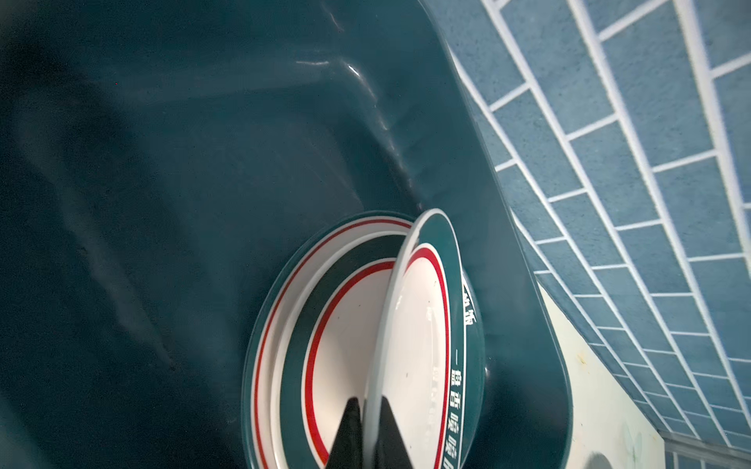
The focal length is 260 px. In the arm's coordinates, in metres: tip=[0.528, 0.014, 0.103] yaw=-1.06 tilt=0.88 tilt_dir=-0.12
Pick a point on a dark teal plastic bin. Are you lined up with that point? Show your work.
Dark teal plastic bin: at (507, 243)
Going straight down, the gripper lands at: (308, 382)
Error right in the image ≈ 0.150 m
Error up in the image ≈ 0.080 m
Image right, in the arm's axes = (cos(yaw), sin(yaw)) = (cos(-1.06), sin(-1.06)) = (0.489, -0.872)
Image up, in the arm's axes = (-sin(yaw), cos(yaw)) = (0.872, 0.489)
Move = error right × image right + error up × image up = 0.150 × (0.489, -0.872) + 0.080 × (0.872, 0.489) = (0.143, -0.092) m
Goal = tip + move = (0.528, 0.014) + (0.143, -0.092) = (0.671, -0.078) m
Distance to move = √(0.143² + (-0.092)²) = 0.170 m
Lined up (within 0.02 m)? 0.170 ≥ 0.02, so no
